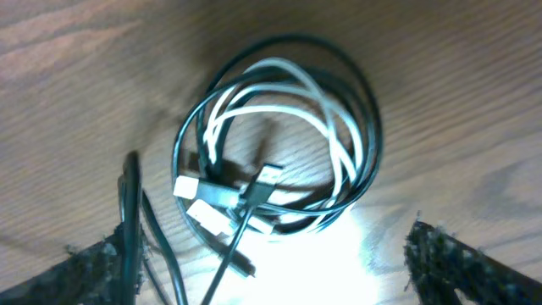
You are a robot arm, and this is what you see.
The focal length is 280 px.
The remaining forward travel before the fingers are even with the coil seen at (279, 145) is 96 mm.
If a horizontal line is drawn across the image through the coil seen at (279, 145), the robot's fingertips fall below it.
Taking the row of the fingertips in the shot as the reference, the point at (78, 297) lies below it.
